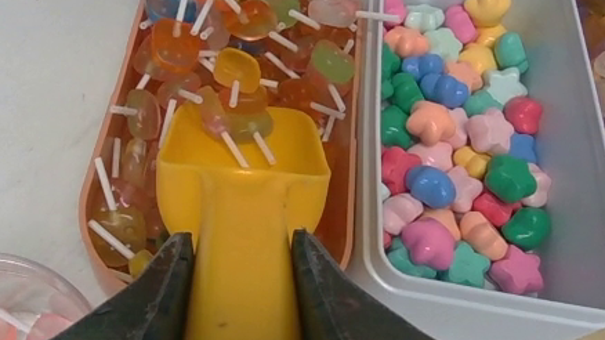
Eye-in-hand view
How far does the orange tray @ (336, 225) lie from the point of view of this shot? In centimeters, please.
about 23.7cm
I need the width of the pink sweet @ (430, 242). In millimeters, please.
about 23mm
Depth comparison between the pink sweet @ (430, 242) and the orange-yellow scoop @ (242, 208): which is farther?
the pink sweet
